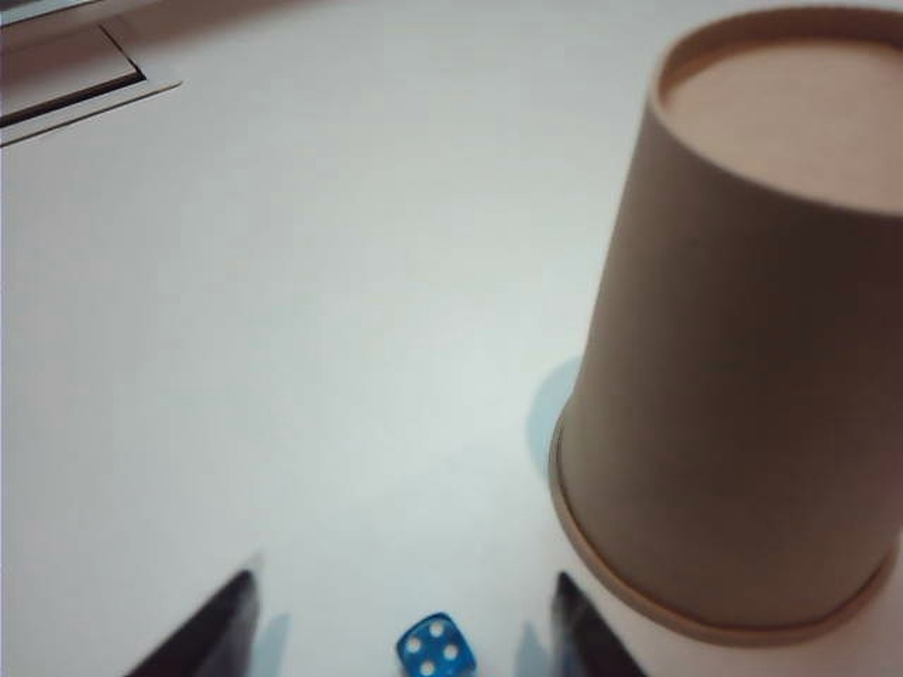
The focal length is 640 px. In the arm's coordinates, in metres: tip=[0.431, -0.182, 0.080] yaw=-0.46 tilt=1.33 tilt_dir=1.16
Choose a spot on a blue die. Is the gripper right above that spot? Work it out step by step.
Blue die: at (436, 652)
Where the gripper would land: (432, 664)
Gap right in the image ≈ 0.001 m
Gap up in the image ≈ 0.003 m
Image right, in the arm's axes = (cos(yaw), sin(yaw)) = (cos(-0.46), sin(-0.46)) = (0.896, -0.444)
Image up, in the arm's axes = (-sin(yaw), cos(yaw)) = (0.444, 0.896)
Move = gap right × image right + gap up × image up = 0.001 × (0.896, -0.444) + 0.003 × (0.444, 0.896) = (0.002, 0.002) m
Target = tip + move = (0.431, -0.182) + (0.002, 0.002) = (0.433, -0.180) m
Distance to move = √(0.002² + 0.002²) = 0.003 m
Lined up (within 0.02 m)? 0.003 < 0.02, so yes
